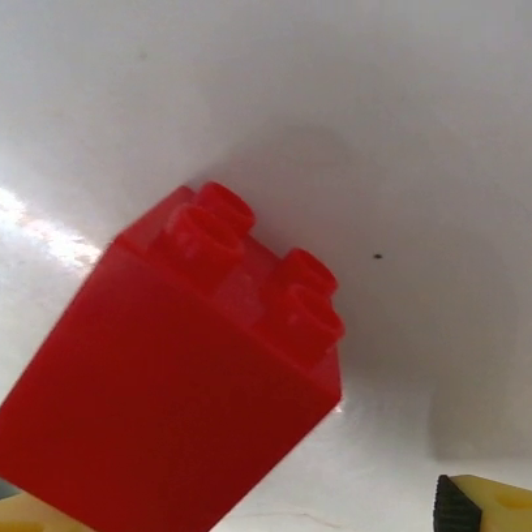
- depth reading for the red brick seen at column 170, row 404: 2.3 in
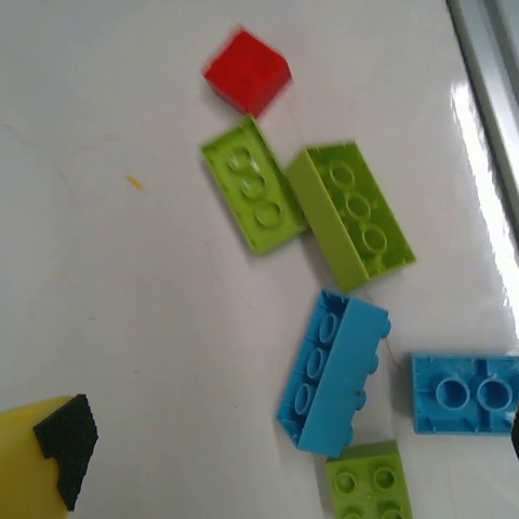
- depth reading for the blue brick seen at column 333, row 371: 6.6 in
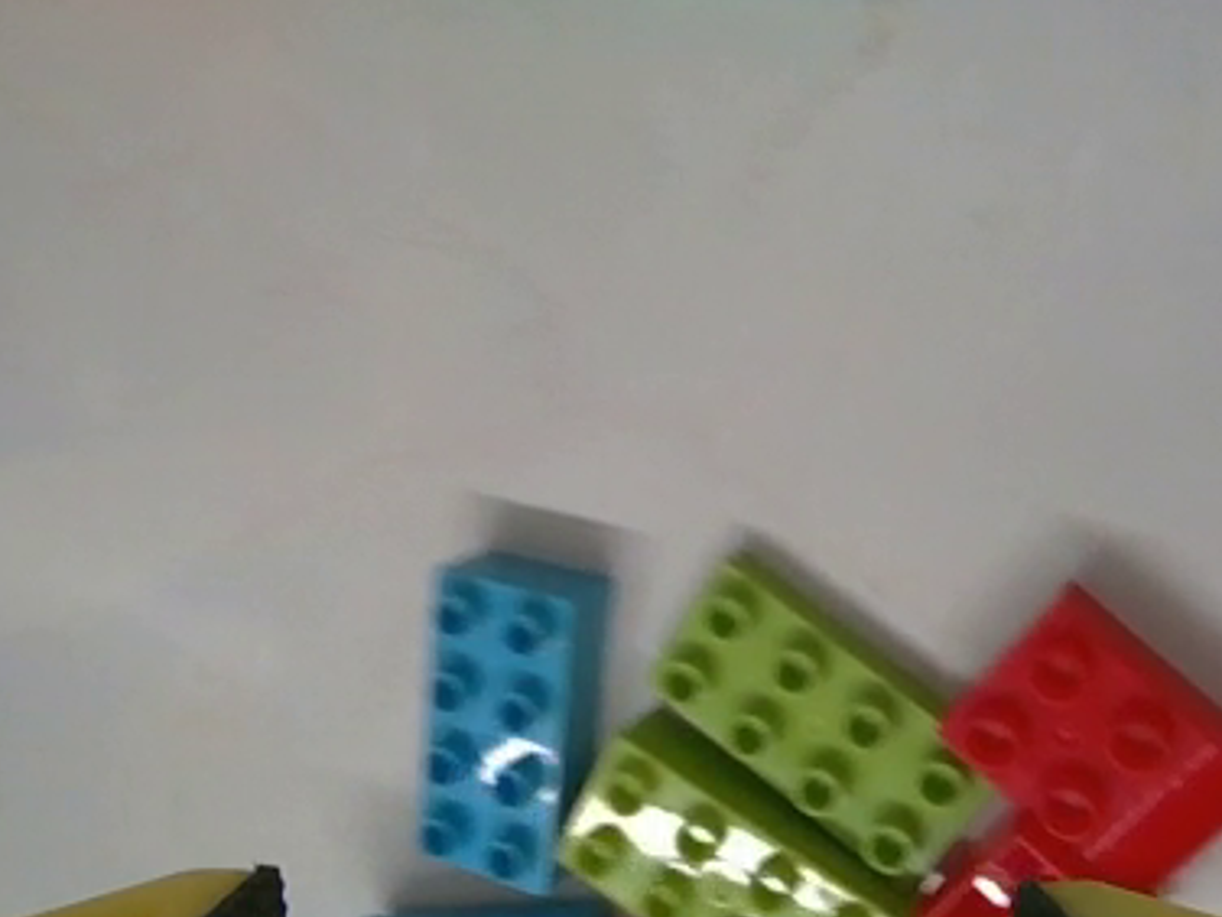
- depth reading for the blue oblong brick seen at column 511, row 717: 9.9 in
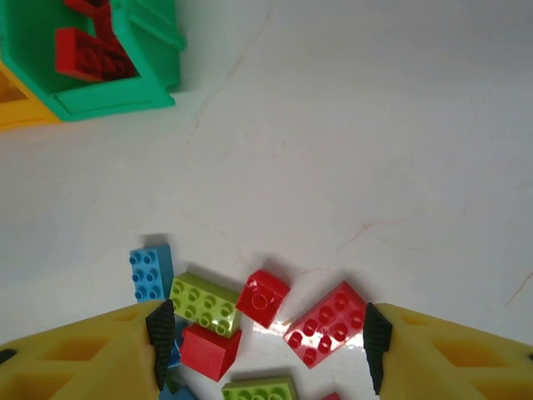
- depth reading for the loose bricks seen at column 324, row 324: 9.4 in
